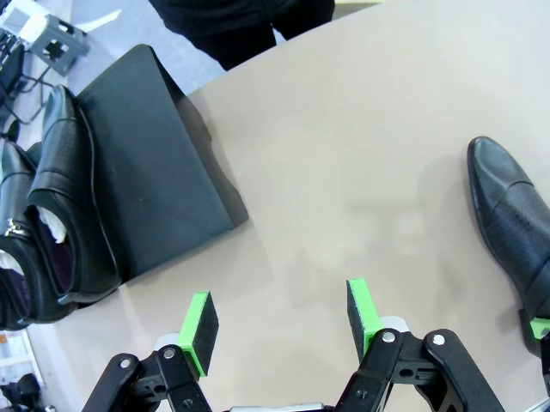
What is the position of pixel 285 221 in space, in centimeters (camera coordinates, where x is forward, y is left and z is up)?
(36.6, -1.1, -1.2)

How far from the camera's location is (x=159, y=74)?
30.8 centimetres

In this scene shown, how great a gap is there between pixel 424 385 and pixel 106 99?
15.84 inches

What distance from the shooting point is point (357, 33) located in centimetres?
36.7

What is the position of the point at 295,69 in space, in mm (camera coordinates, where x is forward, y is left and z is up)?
(385, -25, 189)

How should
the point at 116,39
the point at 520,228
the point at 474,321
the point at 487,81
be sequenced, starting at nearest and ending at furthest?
the point at 520,228
the point at 474,321
the point at 487,81
the point at 116,39

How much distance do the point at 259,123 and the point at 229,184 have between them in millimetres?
89

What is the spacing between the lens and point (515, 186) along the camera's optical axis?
0.261m

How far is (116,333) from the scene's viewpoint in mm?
420

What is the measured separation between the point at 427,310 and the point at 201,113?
38.5 centimetres

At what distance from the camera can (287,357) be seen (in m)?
0.347

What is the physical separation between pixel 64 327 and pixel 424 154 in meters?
0.647

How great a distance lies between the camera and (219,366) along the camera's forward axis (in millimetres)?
368

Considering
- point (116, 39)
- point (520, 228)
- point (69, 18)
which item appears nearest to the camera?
point (520, 228)

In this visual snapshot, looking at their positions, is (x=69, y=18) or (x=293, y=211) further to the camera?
(x=69, y=18)

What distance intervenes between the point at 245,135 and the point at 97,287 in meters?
0.258

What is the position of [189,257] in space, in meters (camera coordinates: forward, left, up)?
(0.396, 0.115, -0.062)

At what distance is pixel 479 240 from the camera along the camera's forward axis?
11.86 inches

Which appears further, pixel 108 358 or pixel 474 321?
pixel 108 358

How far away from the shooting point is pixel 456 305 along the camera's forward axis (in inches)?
11.85

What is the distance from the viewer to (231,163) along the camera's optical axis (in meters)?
0.393

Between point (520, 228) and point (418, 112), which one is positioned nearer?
point (520, 228)

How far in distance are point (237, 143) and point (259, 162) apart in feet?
0.134
